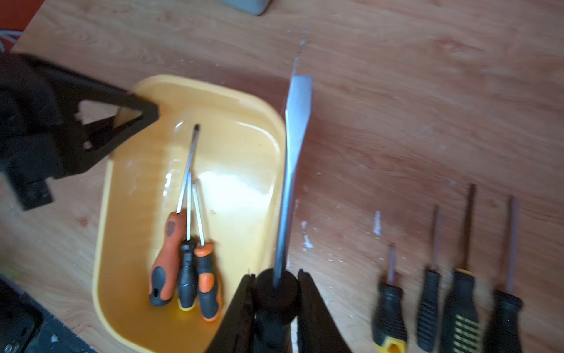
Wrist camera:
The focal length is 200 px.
| pixel (181, 272) distance from viewpoint | 22.6 centimetres |
| the screwdriver near (287, 183) camera distance | 7.6 centimetres |
| pixel (338, 73) camera depth | 29.6 centimetres |
| estimated depth of pixel (365, 136) | 27.2 centimetres |
| lens-to-pixel (240, 229) distance | 23.0 centimetres |
| distance from camera to pixel (326, 234) | 25.2 centimetres |
| depth reading for pixel (498, 120) | 25.5 centimetres |
